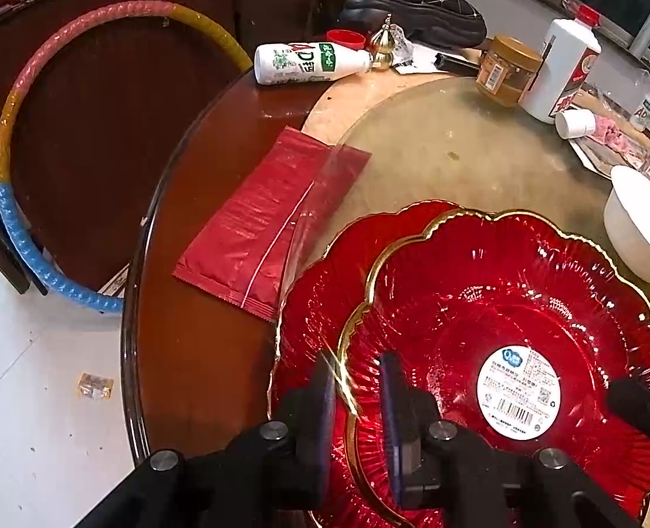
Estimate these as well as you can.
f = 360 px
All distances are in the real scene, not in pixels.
The direct distance between the spot at [511, 198] and the spot at [532, 189] works out to 1.7 inches.
The 3D distance between the spot at [354, 301] and the spot at [60, 244] comes to 41.7 inches.
The spot at [504, 15] is farther from the camera than the spot at [60, 244] by 13.4 inches.
When the spot at [511, 198] and the spot at [354, 301] are compared by camera distance, the farther is the spot at [511, 198].
As for the spot at [532, 189] and the spot at [94, 432], the farther away is the spot at [94, 432].
The range from the camera to the spot at [598, 410] is 5.0 inches.
The distance from the spot at [504, 15] to the spot at [94, 432] is 85.3 inches.
